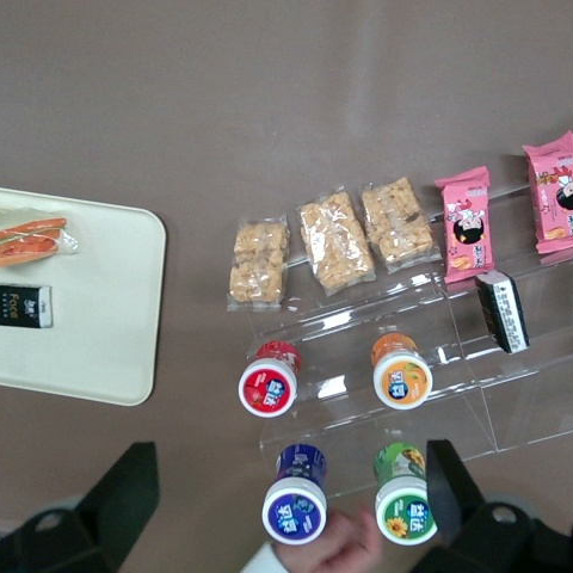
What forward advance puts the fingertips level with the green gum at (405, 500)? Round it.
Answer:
Around 8 inches
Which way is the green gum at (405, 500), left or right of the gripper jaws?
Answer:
Right
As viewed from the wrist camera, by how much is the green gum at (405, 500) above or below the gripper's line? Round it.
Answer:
Down 6 inches
